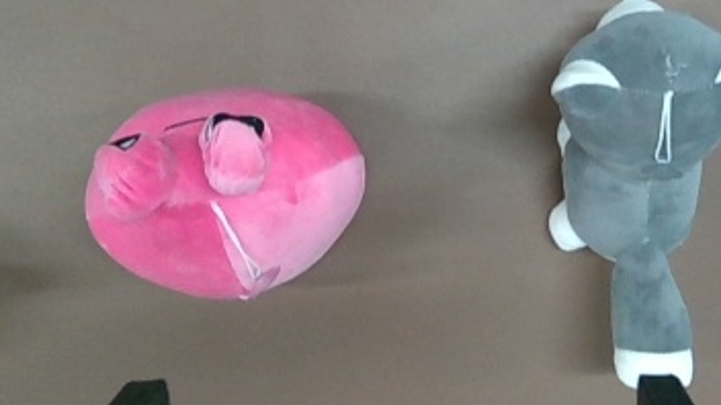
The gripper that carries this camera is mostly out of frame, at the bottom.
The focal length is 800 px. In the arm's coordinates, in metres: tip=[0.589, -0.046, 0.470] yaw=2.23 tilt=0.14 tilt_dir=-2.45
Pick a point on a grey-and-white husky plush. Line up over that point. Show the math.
Grey-and-white husky plush: at (650, 91)
Spot straight below the gripper: (442, 191)
Error right in the image ≈ 0.131 m
Error up in the image ≈ 0.072 m
Image right, in the arm's axes = (cos(yaw), sin(yaw)) = (cos(2.23), sin(2.23)) = (-0.612, 0.790)
Image up, in the arm's axes = (-sin(yaw), cos(yaw)) = (-0.790, -0.612)
Move = error right * image right + error up * image up = 0.131 * (-0.612, 0.790) + 0.072 * (-0.790, -0.612) = (-0.137, 0.059) m
New position = tip + move = (0.589, -0.046) + (-0.137, 0.059) = (0.452, 0.013) m
Length of the move = sqrt((-0.137)^2 + 0.059^2) = 0.149 m
Lined up already (within 0.02 m)? 0.149 >= 0.02, so no
